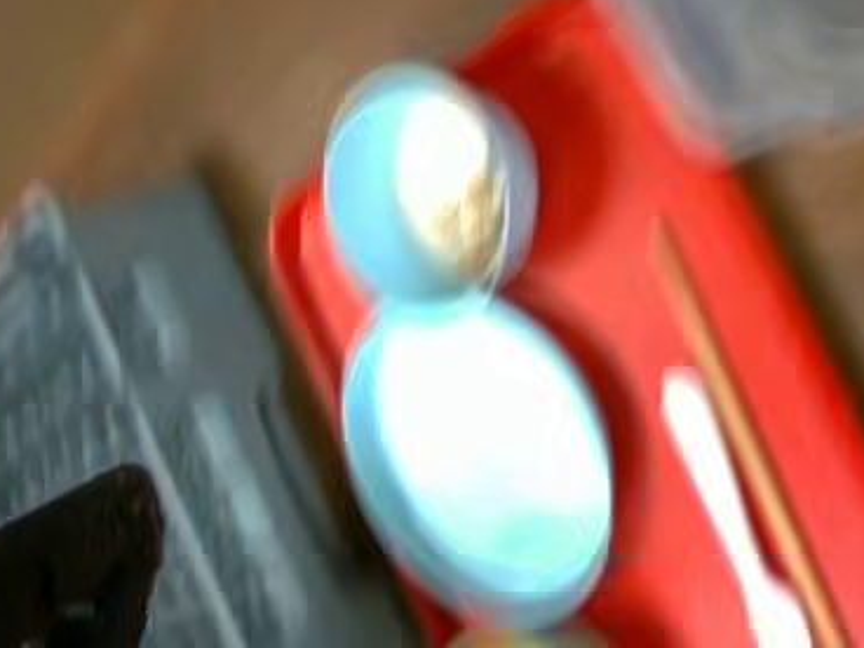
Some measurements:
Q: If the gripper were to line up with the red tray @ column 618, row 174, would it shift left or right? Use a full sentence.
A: To grasp the red tray @ column 618, row 174, the jaws have to slide right.
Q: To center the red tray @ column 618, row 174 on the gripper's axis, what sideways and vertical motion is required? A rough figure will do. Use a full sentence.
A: The in-plane displacement from the gripper axis to the red tray @ column 618, row 174 amounts to 4 cm right and 6 cm down.
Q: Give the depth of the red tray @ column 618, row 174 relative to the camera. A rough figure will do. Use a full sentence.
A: The red tray @ column 618, row 174 sits 36 cm from the camera.
